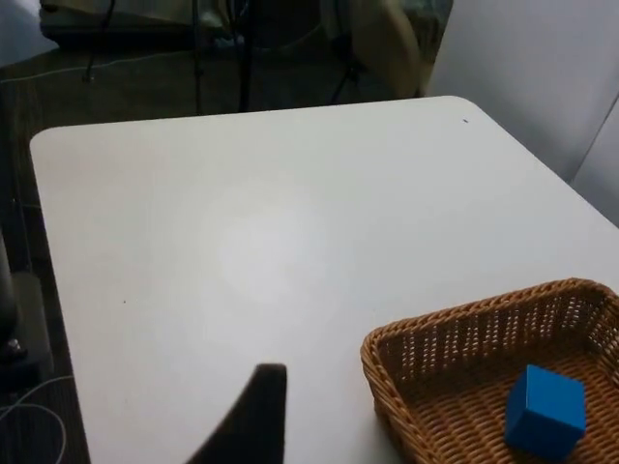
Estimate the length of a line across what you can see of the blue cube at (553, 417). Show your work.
Real size ~ 6.8 cm
Edges: (508, 401), (584, 428)
Apparent size = sqrt((584 - 508)**2 + (428 - 401)**2) = 81 px
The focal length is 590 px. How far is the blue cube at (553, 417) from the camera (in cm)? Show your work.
Depth = focal length * real size / apparent size = 590 * 6.8 / 81 = 49.5 cm
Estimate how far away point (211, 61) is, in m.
2.620
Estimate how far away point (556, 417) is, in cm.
48.0
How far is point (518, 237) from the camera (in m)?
0.753
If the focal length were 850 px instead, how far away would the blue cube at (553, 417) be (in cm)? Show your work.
Depth = focal length * real size / apparent size = 850 * 6.8 / 81 = 71.4 cm
